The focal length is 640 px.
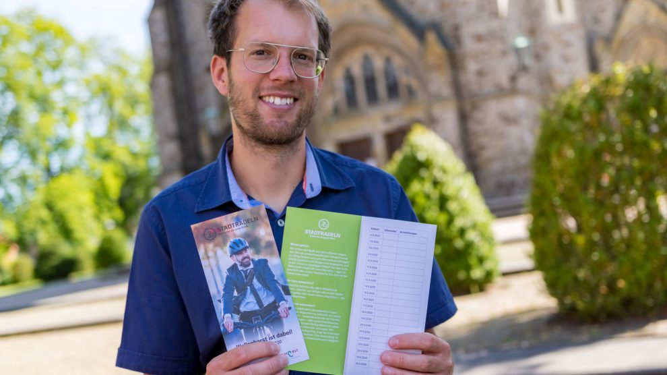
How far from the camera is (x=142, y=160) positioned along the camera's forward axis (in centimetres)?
4138

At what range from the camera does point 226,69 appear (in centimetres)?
212

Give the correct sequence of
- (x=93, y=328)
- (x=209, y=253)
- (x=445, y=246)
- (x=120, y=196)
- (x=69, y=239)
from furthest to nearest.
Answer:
(x=120, y=196)
(x=69, y=239)
(x=93, y=328)
(x=445, y=246)
(x=209, y=253)

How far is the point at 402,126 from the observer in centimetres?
2183

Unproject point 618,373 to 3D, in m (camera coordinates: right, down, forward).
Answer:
(1.78, 1.16, 4.03)

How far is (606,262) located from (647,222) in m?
0.51

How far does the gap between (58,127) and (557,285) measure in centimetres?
3047

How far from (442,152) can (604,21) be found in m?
17.7

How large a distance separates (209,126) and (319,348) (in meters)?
19.4

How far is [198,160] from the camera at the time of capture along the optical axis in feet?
80.5

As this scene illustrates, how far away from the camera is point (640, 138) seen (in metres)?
5.81

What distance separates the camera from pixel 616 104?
6.09 meters

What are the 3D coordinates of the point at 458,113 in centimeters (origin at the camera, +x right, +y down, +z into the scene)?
(398, -235, 2056)

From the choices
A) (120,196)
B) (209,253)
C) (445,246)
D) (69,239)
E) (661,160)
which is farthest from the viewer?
(120,196)

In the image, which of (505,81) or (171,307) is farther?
(505,81)

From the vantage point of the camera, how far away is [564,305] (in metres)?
6.36

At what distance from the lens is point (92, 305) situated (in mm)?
14141

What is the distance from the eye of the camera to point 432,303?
7.15ft

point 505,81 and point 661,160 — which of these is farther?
point 505,81

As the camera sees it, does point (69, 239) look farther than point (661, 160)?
Yes

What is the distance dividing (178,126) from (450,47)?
34.7 feet

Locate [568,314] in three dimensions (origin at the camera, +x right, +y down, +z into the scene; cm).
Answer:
(236, 127, 647)

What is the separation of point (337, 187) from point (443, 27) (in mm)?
19779
